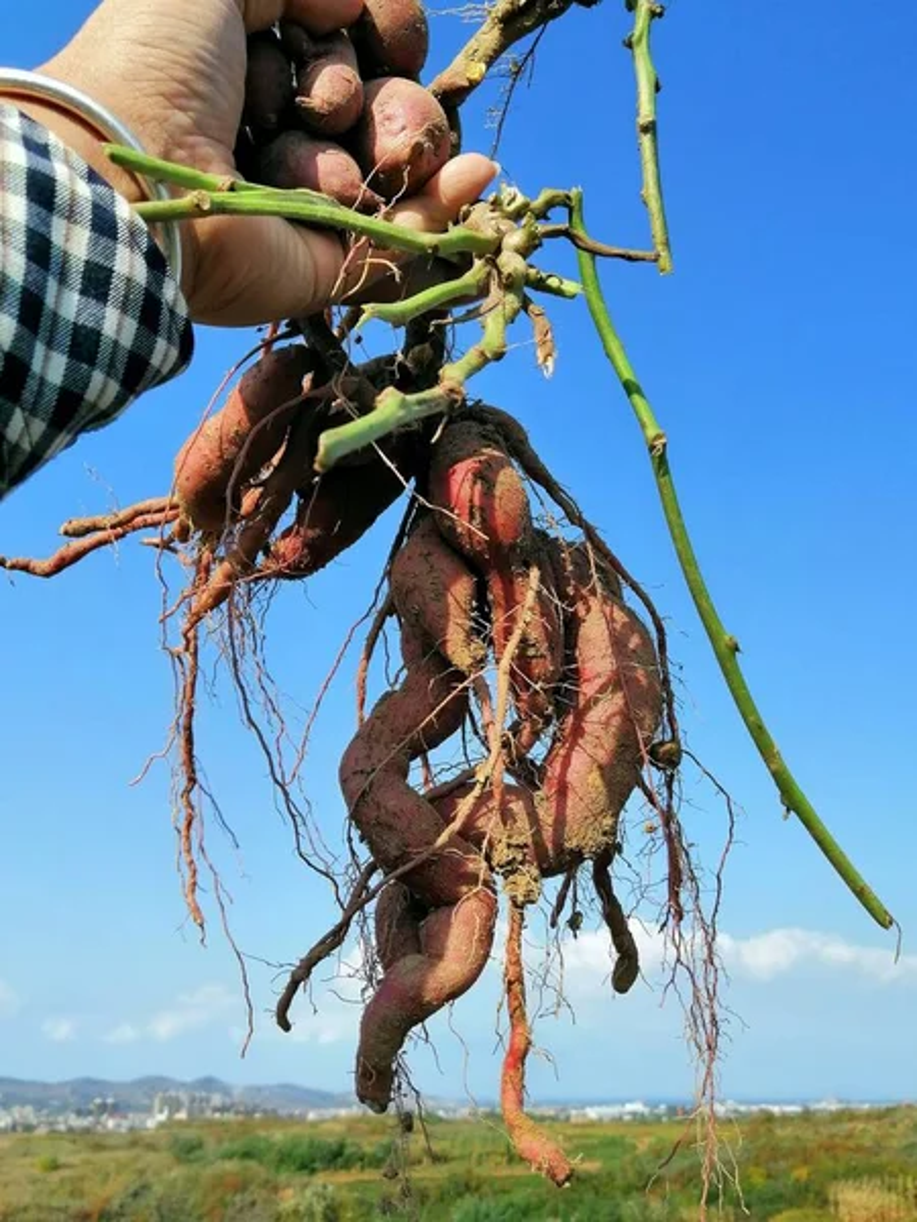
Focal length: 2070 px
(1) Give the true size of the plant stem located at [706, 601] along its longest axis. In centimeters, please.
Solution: 24.3cm
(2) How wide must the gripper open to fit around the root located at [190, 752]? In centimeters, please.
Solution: 0.5cm
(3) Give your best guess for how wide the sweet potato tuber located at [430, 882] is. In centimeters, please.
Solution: 3.6cm
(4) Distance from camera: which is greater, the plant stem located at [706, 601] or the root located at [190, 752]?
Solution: The root
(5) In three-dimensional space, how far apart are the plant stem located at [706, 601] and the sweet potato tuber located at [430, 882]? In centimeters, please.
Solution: 14.2cm
